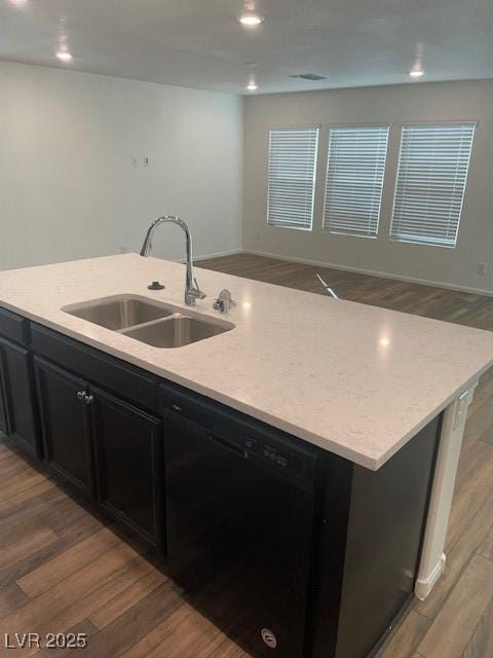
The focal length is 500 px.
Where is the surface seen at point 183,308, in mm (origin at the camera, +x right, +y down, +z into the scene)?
(-277, -88, 2191)

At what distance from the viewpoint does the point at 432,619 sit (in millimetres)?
1763

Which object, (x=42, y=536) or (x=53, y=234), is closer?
(x=42, y=536)

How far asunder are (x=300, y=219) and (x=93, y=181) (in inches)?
122

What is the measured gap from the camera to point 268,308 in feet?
7.17

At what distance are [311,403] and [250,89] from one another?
6588 millimetres

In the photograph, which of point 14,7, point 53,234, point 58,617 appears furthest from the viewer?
point 53,234

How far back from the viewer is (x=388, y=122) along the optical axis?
639 cm

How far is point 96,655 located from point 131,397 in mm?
821

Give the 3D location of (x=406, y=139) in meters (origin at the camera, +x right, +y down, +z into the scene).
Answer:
(2.01, -2.39, 6.30)

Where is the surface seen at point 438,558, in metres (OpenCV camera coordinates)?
(0.72, 0.87, 1.89)

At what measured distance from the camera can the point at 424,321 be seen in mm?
2074

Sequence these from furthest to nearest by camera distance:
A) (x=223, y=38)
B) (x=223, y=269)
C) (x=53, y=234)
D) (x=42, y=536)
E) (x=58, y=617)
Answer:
1. (x=223, y=269)
2. (x=53, y=234)
3. (x=223, y=38)
4. (x=42, y=536)
5. (x=58, y=617)

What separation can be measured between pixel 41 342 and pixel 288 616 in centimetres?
142

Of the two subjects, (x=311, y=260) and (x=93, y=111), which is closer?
(x=93, y=111)

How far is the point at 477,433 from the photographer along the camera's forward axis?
304cm

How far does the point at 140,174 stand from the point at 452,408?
599 cm

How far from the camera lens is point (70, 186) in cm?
600

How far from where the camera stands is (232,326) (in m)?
1.98

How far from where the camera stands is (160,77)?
594 centimetres

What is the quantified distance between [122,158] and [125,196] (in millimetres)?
474

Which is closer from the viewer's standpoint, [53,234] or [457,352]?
[457,352]

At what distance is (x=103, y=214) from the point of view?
6.41 meters
